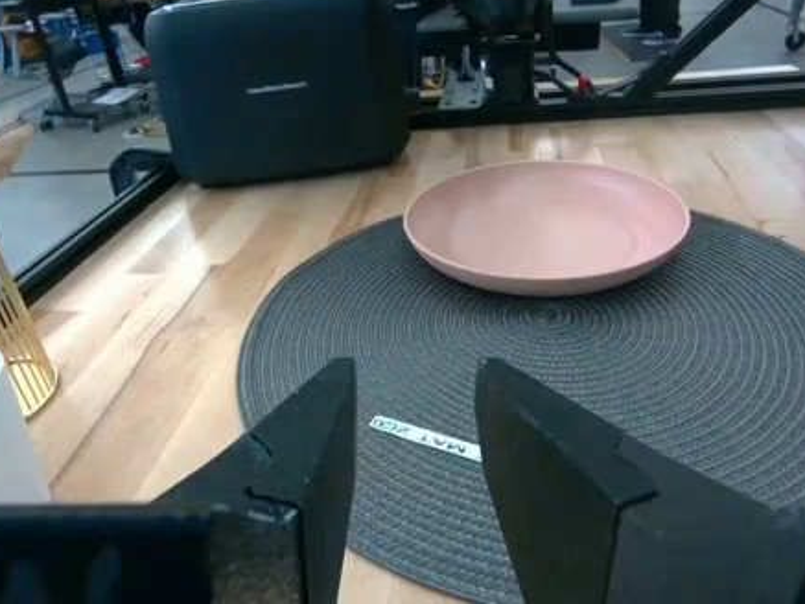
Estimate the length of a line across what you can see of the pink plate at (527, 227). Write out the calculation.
True size ≈ 18.6 cm
Edge pixels: (406, 229), (688, 229)
Size in the image = 688 - 406 = 282 px
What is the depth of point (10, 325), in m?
0.338
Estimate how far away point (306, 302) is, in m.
0.409
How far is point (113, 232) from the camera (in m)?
0.557
